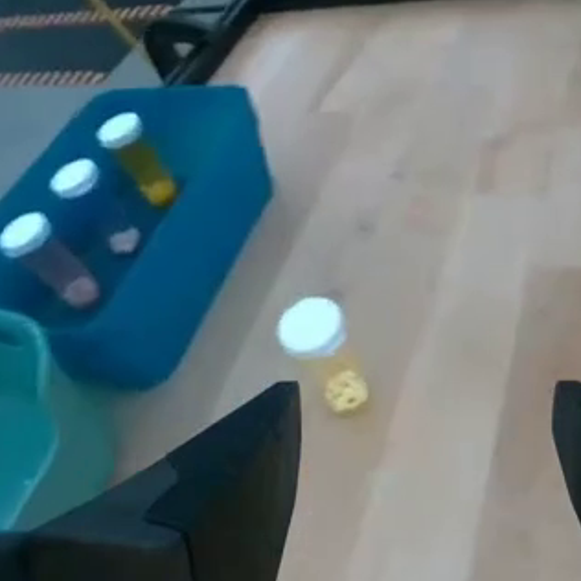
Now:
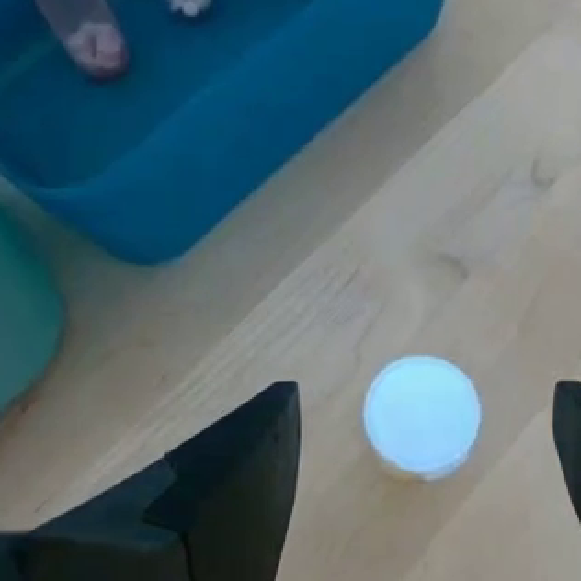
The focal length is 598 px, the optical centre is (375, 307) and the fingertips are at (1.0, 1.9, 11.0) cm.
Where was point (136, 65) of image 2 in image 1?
[106, 291]
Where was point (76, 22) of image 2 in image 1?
[65, 284]
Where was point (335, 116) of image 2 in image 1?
[234, 259]
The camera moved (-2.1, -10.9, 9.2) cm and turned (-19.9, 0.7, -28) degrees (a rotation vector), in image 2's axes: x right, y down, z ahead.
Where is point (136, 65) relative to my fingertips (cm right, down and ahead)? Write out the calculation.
Same point in image 1: (106, 291)
Lens distortion: small
Corrected for the turn = (106, 291) rotated by (19.9, -0.7, 28) degrees = (164, -68)
Parallax in y = -68 - 65 = -133 px
Pixels from centre = -68 - 307 = -375 px
Depth = (focal length · move down - pixels from centre · move ahead) / parallax = (598 · (-10.9) - (-375) · 9.2) / (-133) = (-6518.2 - (-3450)) / (-133) = -3068.2 / (-133) = 23.1 cm
Right of the camera = (x - centre x) · depth / focal length = (136 - 375) · 23.1 / 598 = -9.2 cm
Down from the camera = (y - centre y) · depth / focal length = (65 - 307) · 23.1 / 598 = -9.3 cm
Offset = (right, down, depth) - fingertips = (-9.2, -9.3, 23.1) - (1.0, 1.9, 11.0) = (-10.2, -11.2, 12.1) cm
If I closed now, would that point be between the fingertips? no
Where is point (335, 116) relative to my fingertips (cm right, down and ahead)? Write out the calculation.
Same point in image 1: (234, 259)
Lens distortion: small
Corrected for the turn = (234, 259) rotated by (19.9, -0.7, 28) degrees = (308, -30)
Parallax in y = -30 - 116 = -146 px
Pixels from centre = -30 - 307 = -337 px
Depth = (focal length · move down - pixels from centre · move ahead) / parallax = (598 · (-10.9) - (-337) · 9.2) / (-146) = (-6518.2 - (-3100.4)) / (-146) = -3417.8 / (-146) = 23.4 cm
Right of the camera = (x - centre x) · depth / focal length = (335 - 375) · 23.4 / 598 = -1.6 cm
Down from the camera = (y - centre y) · depth / focal length = (116 - 307) · 23.4 / 598 = -7.5 cm
Offset = (right, down, depth) - fingertips = (-1.6, -7.5, 23.4) - (1.0, 1.9, 11.0) = (-2.6, -9.4, 12.4) cm
If I closed now, would that point be between the fingertips? no
